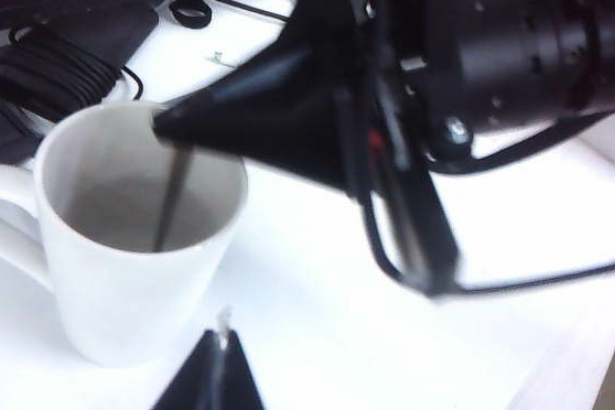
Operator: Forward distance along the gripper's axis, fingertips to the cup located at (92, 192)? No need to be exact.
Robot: about 13 cm
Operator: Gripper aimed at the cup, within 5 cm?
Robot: nope
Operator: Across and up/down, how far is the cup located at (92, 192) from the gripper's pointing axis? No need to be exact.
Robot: left by 7 cm, down by 5 cm
